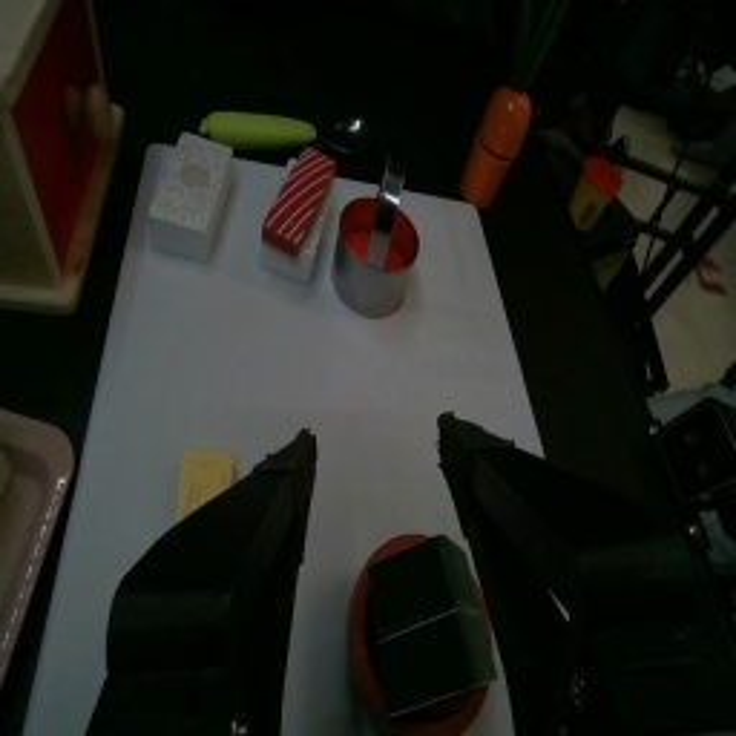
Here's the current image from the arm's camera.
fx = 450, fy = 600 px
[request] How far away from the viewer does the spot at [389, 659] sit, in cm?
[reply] 17.3
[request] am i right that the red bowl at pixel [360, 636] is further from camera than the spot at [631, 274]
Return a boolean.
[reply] false
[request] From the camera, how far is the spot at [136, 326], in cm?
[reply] 27.2
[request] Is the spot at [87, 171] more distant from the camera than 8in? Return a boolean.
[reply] true
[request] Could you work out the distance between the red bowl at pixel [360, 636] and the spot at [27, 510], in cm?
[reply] 16.5
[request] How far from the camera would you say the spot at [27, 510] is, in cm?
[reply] 21.3
